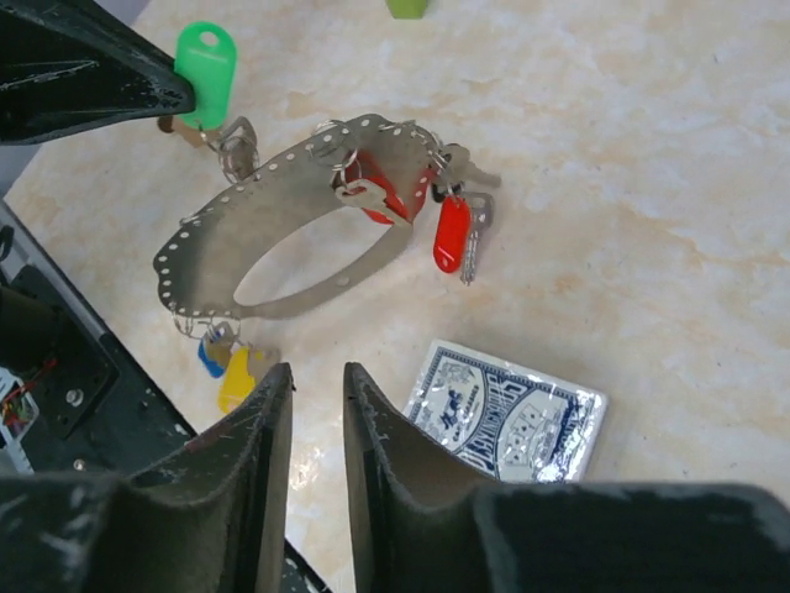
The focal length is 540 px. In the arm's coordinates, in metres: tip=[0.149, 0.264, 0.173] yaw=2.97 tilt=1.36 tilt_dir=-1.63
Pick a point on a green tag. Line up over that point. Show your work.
Green tag: at (206, 52)
Where the gripper would land: (465, 463)
Offset right in the picture ~ -0.033 m
Offset up in the picture ~ 0.118 m
Picture right, in the arm's axes = (cos(yaw), sin(yaw)) = (cos(2.97), sin(2.97)) = (-0.985, 0.171)
Picture up, in the arm's axes = (-sin(yaw), cos(yaw)) = (-0.171, -0.985)
Move = offset right * picture right + offset up * picture up = -0.033 * (-0.985, 0.171) + 0.118 * (-0.171, -0.985) = (0.012, -0.122) m
New position = tip + move = (0.149, 0.264) + (0.012, -0.122) = (0.161, 0.142) m
Distance to move = sqrt(0.012**2 + (-0.122)**2) = 0.123 m
Lined up before the move (within 0.02 m)? 0.123 >= 0.02, so no
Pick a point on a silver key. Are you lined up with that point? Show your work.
Silver key: at (479, 200)
Where the gripper would land: (465, 463)
Offset right in the picture ~ 0.028 m
Offset up in the picture ~ 0.149 m
Picture right, in the arm's axes = (cos(yaw), sin(yaw)) = (cos(2.97), sin(2.97)) = (-0.985, 0.171)
Picture up, in the arm's axes = (-sin(yaw), cos(yaw)) = (-0.171, -0.985)
Move = offset right * picture right + offset up * picture up = 0.028 * (-0.985, 0.171) + 0.149 * (-0.171, -0.985) = (-0.053, -0.142) m
New position = tip + move = (0.149, 0.264) + (-0.053, -0.142) = (0.096, 0.122) m
Distance to move = sqrt((-0.053)**2 + (-0.142)**2) = 0.152 m
Lined up (within 0.02 m)? 0.152 >= 0.02, so no
